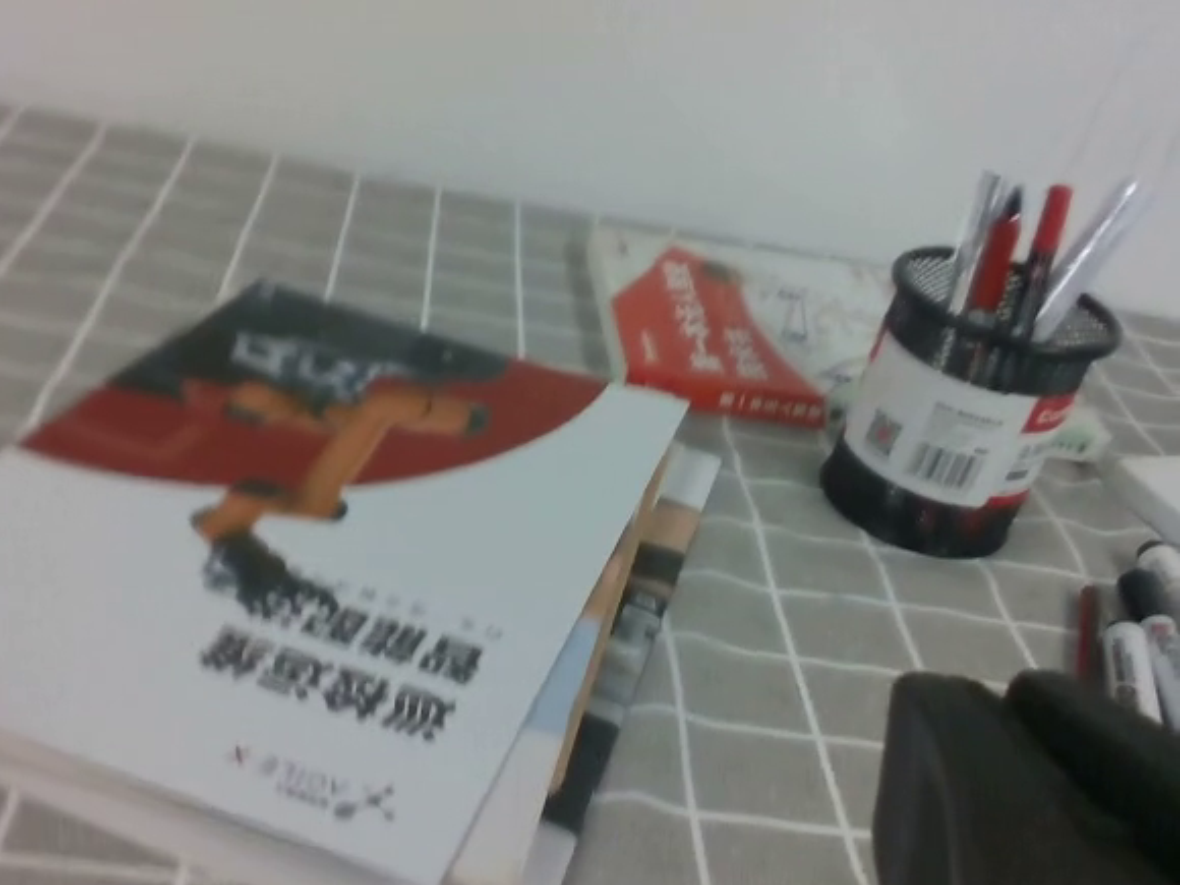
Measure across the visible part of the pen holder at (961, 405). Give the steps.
Actual span ≈ 12.3 cm
Opposite edges: (896, 544), (1022, 270)
Span in pixels = √((1022 - 896)² + (544 - 270)²) = 302 px
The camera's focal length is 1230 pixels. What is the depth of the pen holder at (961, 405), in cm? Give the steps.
Distance = focal length × actual span / span in pixels = 1230 × 12.3 / 302 = 50.1 cm
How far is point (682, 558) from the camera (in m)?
0.482
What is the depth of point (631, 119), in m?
0.745
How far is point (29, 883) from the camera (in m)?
0.320
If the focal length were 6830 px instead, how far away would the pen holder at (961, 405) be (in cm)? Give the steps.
Distance = focal length × actual span / span in pixels = 6830 × 12.3 / 302 = 278.2 cm
